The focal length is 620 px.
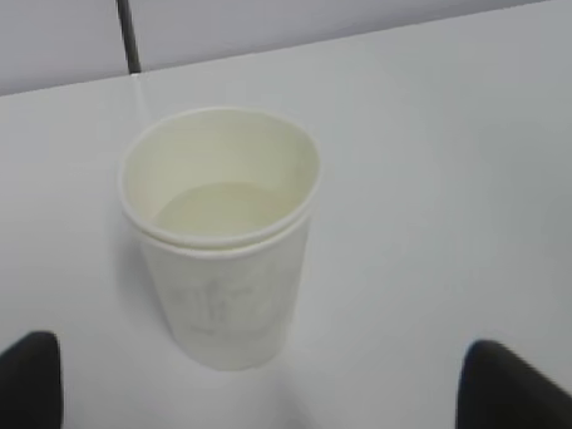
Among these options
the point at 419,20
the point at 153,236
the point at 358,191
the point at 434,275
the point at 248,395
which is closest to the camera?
the point at 153,236

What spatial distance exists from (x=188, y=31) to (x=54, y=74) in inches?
3.72

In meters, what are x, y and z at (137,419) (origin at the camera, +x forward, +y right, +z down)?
(0.229, -0.055, 0.076)

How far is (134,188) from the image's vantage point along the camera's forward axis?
0.210 m

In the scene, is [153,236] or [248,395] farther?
[248,395]

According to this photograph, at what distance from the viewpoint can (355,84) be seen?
16.03 inches

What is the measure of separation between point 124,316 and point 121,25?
8.66 inches

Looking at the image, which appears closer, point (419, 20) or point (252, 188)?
point (252, 188)

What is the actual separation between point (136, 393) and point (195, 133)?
0.103 m

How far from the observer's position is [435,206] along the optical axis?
0.320m

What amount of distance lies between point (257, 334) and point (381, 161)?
0.506 ft

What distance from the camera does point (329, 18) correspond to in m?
0.454

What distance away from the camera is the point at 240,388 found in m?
0.240

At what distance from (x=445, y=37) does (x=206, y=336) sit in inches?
12.77

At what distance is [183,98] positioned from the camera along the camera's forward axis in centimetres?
39.2

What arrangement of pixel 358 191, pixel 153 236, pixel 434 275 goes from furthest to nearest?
1. pixel 358 191
2. pixel 434 275
3. pixel 153 236

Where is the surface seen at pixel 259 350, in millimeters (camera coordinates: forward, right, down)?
(239, -10, 52)

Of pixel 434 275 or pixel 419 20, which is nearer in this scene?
pixel 434 275

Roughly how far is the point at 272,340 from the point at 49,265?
117 mm

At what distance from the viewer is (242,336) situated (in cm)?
22.5

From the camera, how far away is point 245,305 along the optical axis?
0.208 meters

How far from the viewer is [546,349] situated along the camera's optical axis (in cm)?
25.8

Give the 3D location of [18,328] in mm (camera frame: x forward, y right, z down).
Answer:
(258, -113, 48)
